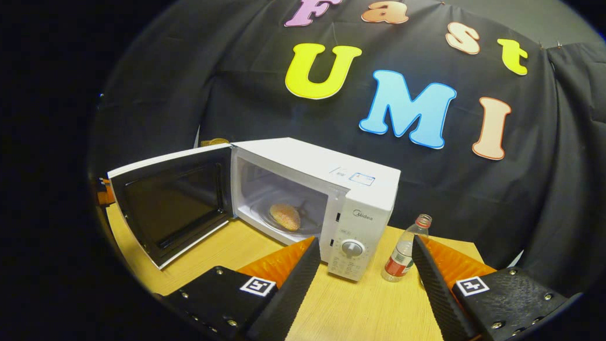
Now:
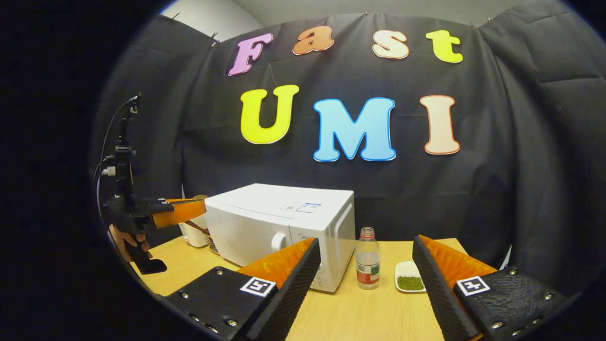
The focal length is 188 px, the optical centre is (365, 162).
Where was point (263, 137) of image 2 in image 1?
[308, 92]
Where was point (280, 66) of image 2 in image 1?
[344, 28]
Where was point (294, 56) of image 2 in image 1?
[362, 21]
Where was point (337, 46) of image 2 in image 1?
[409, 24]
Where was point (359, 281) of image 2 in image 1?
[387, 272]
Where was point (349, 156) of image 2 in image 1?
[397, 134]
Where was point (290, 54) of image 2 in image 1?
[358, 19]
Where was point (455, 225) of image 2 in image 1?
[476, 230]
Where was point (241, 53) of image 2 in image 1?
[304, 8]
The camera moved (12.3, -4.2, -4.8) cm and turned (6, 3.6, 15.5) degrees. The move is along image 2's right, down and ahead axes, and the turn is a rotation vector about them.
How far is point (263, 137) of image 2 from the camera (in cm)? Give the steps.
Match in image 1: (308, 92)
Lens distortion: too large to triangulate
Depth by eye ≈ 82.0 cm
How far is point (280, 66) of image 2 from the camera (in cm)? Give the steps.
Match in image 1: (344, 28)
Lens distortion: too large to triangulate
Depth by eye ≈ 82.8 cm
